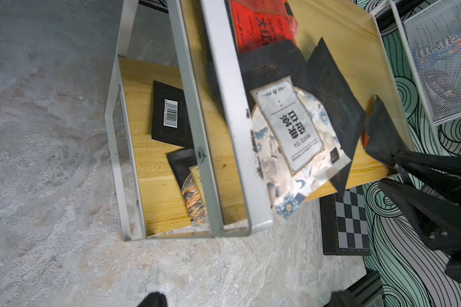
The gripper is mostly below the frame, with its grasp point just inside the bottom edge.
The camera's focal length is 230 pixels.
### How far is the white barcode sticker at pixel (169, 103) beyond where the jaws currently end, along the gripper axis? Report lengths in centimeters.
approximately 23.3 centimeters

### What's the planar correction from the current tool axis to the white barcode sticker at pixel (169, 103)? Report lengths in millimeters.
left: 100 millimeters, then up: 28 millimeters

